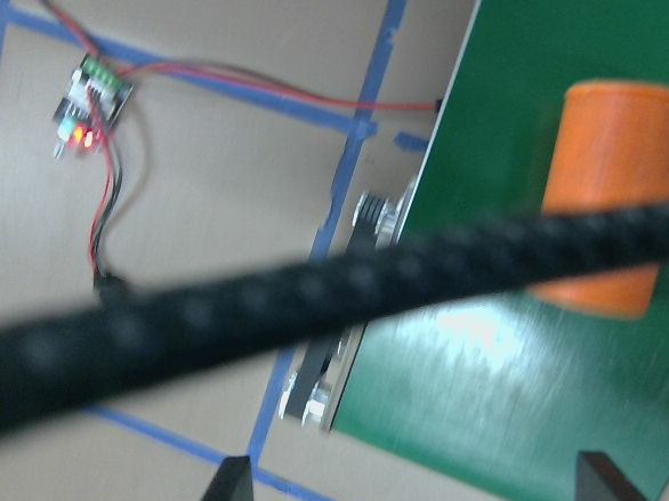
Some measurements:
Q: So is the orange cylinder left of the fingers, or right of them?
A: right
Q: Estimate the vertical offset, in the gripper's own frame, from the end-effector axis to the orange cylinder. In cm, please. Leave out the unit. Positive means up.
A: 10.4
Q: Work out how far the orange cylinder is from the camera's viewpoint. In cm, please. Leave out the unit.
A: 19.8
